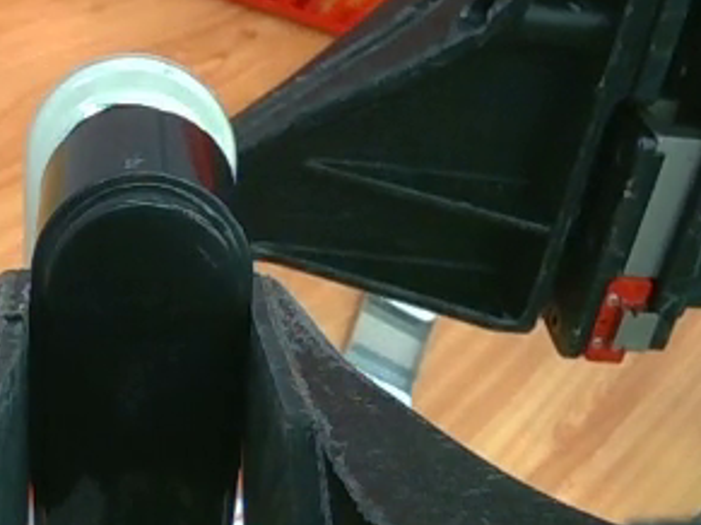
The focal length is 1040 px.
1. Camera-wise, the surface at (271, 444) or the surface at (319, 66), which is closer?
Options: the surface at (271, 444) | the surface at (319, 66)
the surface at (271, 444)
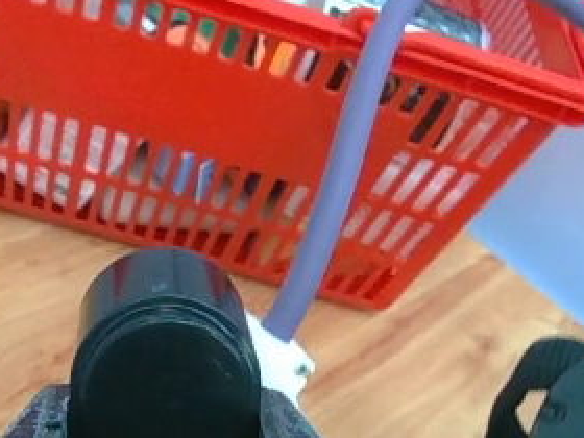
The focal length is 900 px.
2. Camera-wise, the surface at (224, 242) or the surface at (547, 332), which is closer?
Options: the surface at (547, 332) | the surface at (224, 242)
the surface at (224, 242)
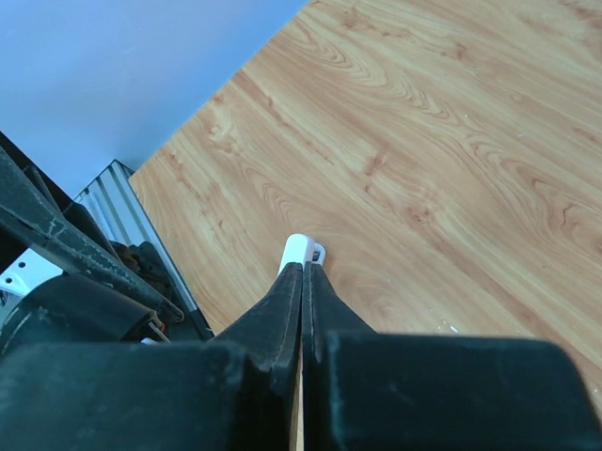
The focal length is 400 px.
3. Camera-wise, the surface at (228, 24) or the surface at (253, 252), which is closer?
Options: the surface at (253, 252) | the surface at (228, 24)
the surface at (253, 252)
